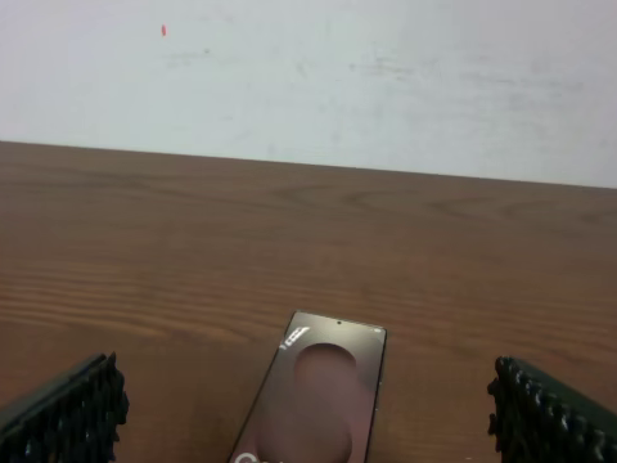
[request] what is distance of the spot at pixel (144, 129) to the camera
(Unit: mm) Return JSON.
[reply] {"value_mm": 594}
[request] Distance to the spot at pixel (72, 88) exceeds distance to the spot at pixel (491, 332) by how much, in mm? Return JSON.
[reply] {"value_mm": 227}
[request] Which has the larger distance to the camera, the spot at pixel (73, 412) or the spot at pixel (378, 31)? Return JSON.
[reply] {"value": "spot at pixel (378, 31)"}
